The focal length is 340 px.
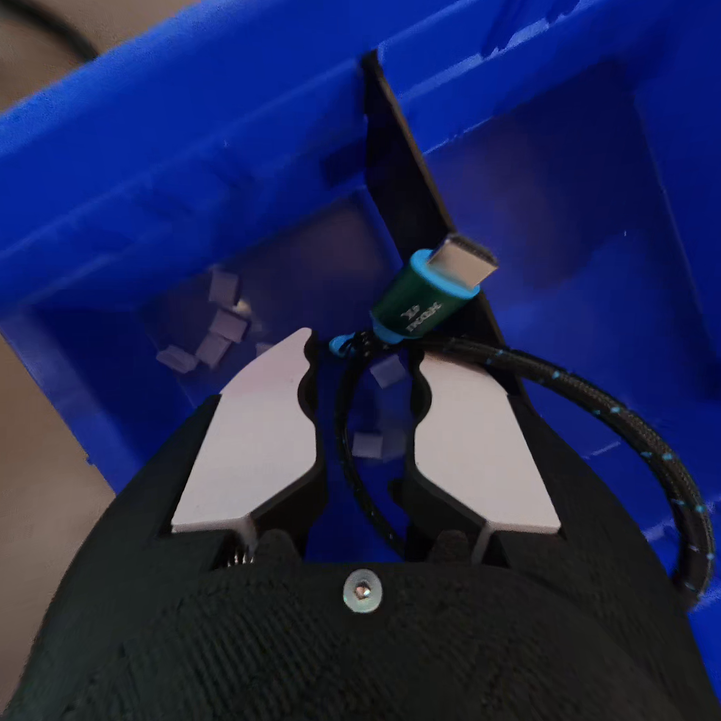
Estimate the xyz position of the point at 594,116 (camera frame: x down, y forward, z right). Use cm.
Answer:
(-11.6, 15.7, 11.1)

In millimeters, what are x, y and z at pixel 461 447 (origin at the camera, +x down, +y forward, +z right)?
(20, 78, 23)

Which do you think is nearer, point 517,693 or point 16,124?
point 517,693

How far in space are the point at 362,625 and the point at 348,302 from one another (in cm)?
14.0

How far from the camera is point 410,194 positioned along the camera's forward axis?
105 millimetres

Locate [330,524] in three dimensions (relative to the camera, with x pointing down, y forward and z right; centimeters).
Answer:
(9.1, 19.2, -1.6)

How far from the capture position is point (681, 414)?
0.185m

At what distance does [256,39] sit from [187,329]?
131 millimetres

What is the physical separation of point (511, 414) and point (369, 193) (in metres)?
0.124

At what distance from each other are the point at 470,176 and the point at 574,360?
109mm

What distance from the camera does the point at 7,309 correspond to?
0.119 metres

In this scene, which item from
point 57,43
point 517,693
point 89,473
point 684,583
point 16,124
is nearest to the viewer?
point 517,693

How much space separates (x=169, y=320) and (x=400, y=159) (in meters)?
0.133

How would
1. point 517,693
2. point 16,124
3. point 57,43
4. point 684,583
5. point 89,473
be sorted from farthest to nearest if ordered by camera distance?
point 89,473 > point 57,43 > point 684,583 > point 16,124 > point 517,693

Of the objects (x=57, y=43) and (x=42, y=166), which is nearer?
(x=42, y=166)

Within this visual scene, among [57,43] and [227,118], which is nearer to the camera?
[227,118]

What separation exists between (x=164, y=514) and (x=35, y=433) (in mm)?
179

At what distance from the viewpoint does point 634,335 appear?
7.01 inches

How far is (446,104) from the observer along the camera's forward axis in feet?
0.413

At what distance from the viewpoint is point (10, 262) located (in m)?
0.098

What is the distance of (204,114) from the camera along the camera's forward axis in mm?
80

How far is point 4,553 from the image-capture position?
7.70 inches

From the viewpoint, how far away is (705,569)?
82mm
